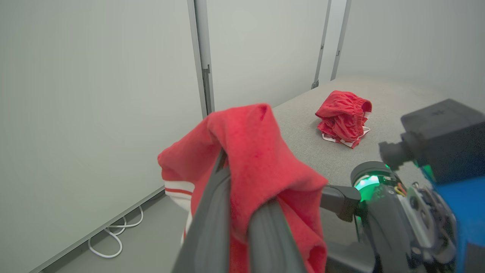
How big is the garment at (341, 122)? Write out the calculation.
Real span ≈ 13.4 cm
Edges: (336, 141), (351, 92)
Apparent span = √((351 - 336)² + (141 - 92)²) = 51 px
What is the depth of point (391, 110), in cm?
62.4
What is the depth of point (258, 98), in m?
1.038
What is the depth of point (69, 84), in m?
0.428
